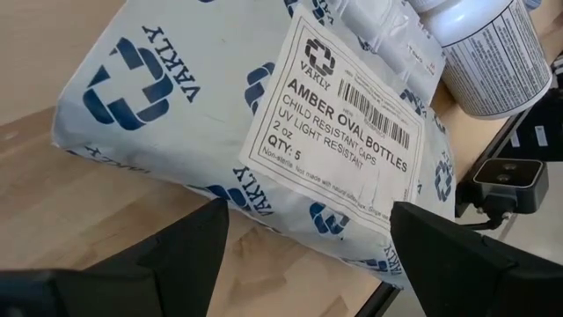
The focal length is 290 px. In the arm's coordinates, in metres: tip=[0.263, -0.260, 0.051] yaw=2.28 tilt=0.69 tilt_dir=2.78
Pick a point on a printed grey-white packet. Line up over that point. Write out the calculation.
Printed grey-white packet: at (237, 132)
Going straight down, the gripper lands at: (304, 210)
Gap right in the picture ≈ -0.027 m
Gap up in the picture ≈ 0.030 m
Picture right, in the arm's axes = (cos(yaw), sin(yaw)) = (cos(2.28), sin(2.28)) = (-0.651, 0.759)
Picture up, in the arm's axes = (-sin(yaw), cos(yaw)) = (-0.759, -0.651)
Move = gap right × picture right + gap up × picture up = -0.027 × (-0.651, 0.759) + 0.030 × (-0.759, -0.651) = (-0.005, -0.040) m
New position = tip + move = (0.263, -0.260) + (-0.005, -0.040) = (0.258, -0.300) m
Distance to move = √((-0.005)² + (-0.040)²) = 0.040 m
Lined up to begin with (within 0.02 m)? 0.040 ≥ 0.02, so no
